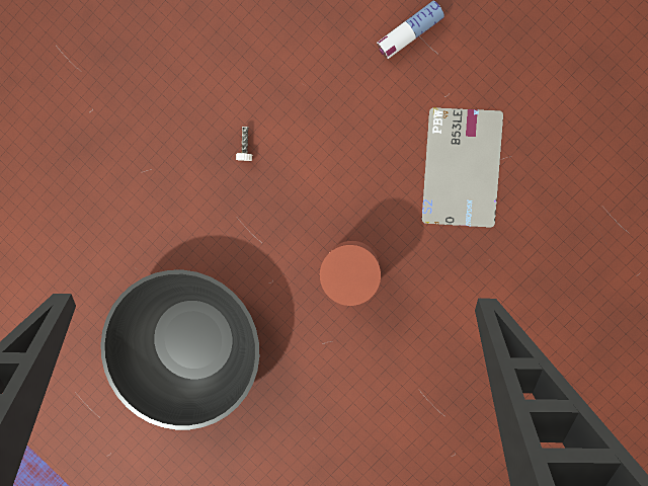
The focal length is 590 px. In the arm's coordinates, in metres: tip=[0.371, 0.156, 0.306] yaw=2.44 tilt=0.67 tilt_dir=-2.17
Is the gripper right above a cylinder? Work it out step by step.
Cylinder: at (350, 273)
Going straight down, the gripper lands at: (340, 235)
Gap right in the image ≈ 0.009 m
Gap up in the image ≈ -0.023 m
Image right, in the arm's axes = (cos(yaw), sin(yaw)) = (cos(2.44), sin(2.44)) = (-0.764, 0.645)
Image up, in the arm's axes = (-sin(yaw), cos(yaw)) = (-0.645, -0.764)
Move = gap right * image right + gap up * image up = 0.009 * (-0.764, 0.645) + (-0.023) * (-0.645, -0.764) = (0.008, 0.023) m
Target = tip + move = (0.371, 0.156) + (0.008, 0.023) = (0.379, 0.179) m
Distance to move = sqrt(0.008^2 + 0.023^2) = 0.024 m
Lined up (within 0.02 m)? 0.024 >= 0.02, so no
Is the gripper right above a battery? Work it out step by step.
Battery: at (410, 29)
Going straight down, the gripper lands at: (340, 235)
Gap right in the image ≈ 0.049 m
Gap up in the image ≈ 0.149 m
Image right, in the arm's axes = (cos(yaw), sin(yaw)) = (cos(2.44), sin(2.44)) = (-0.764, 0.645)
Image up, in the arm's axes = (-sin(yaw), cos(yaw)) = (-0.645, -0.764)
Move = gap right * image right + gap up * image up = 0.049 * (-0.764, 0.645) + 0.149 * (-0.645, -0.764) = (-0.134, -0.082) m
Target = tip + move = (0.371, 0.156) + (-0.134, -0.082) = (0.237, 0.074) m
Distance to move = sqrt((-0.134)^2 + (-0.082)^2) = 0.157 m
Lined up (within 0.02 m)? 0.157 >= 0.02, so no
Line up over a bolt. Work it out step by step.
Bolt: at (244, 147)
Going straight down, the gripper lands at: (340, 235)
Gap right in the image ≈ -0.073 m
Gap up in the image ≈ 0.066 m
Image right, in the arm's axes = (cos(yaw), sin(yaw)) = (cos(2.44), sin(2.44)) = (-0.764, 0.645)
Image up, in the arm's axes = (-sin(yaw), cos(yaw)) = (-0.645, -0.764)
Move = gap right * image right + gap up * image up = -0.073 * (-0.764, 0.645) + 0.066 * (-0.645, -0.764) = (0.013, -0.098) m
Target = tip + move = (0.371, 0.156) + (0.013, -0.098) = (0.384, 0.058) m
Distance to move = sqrt(0.013^2 + (-0.098)^2) = 0.099 m
Lined up before the move (within 0.02 m)? 0.099 >= 0.02, so no
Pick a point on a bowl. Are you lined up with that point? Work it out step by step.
Bowl: at (179, 349)
Going straight down, the gripper lands at: (340, 235)
Gap right in the image ≈ -0.124 m
Gap up in the image ≈ -0.090 m
Image right, in the arm's axes = (cos(yaw), sin(yaw)) = (cos(2.44), sin(2.44)) = (-0.764, 0.645)
Image up, in the arm's axes = (-sin(yaw), cos(yaw)) = (-0.645, -0.764)
Move = gap right * image right + gap up * image up = -0.124 * (-0.764, 0.645) + (-0.090) * (-0.645, -0.764) = (0.153, -0.011) m
Target = tip + move = (0.371, 0.156) + (0.153, -0.011) = (0.524, 0.145) m
Distance to move = sqrt(0.153^2 + (-0.011)^2) = 0.153 m
Lined up (within 0.02 m)? 0.153 >= 0.02, so no
